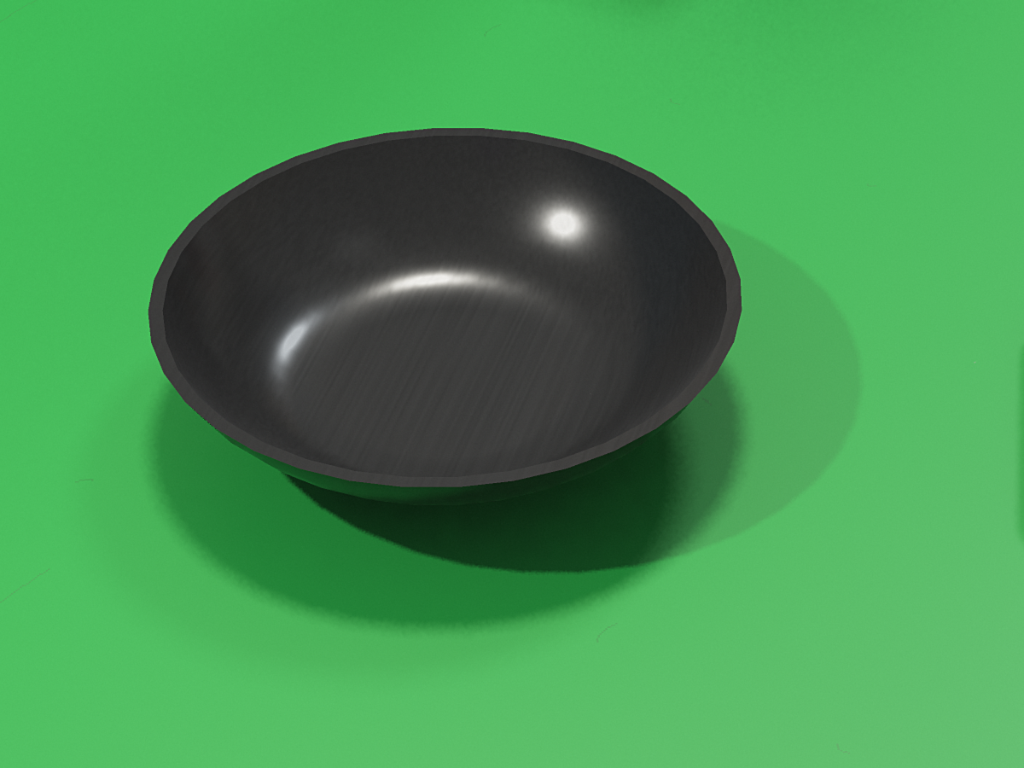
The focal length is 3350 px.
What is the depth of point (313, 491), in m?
0.675
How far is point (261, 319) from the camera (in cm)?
70.4
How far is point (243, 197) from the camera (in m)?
0.711
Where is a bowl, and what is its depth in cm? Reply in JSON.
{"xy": [445, 313], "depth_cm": 71.3}
